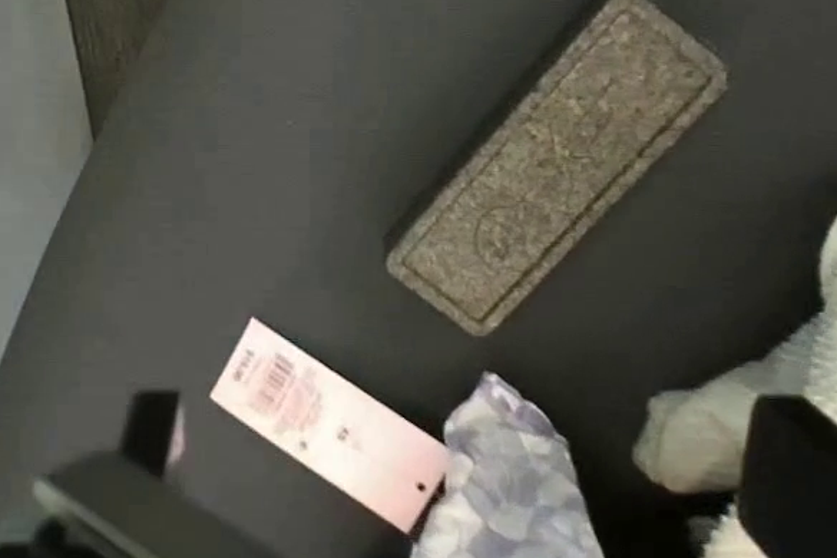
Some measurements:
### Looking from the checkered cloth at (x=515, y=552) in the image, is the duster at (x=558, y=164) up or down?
up

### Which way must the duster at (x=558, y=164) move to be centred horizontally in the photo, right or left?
left

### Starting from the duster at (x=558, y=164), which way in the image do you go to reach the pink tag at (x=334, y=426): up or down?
down

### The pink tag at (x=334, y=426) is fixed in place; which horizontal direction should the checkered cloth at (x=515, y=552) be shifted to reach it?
left

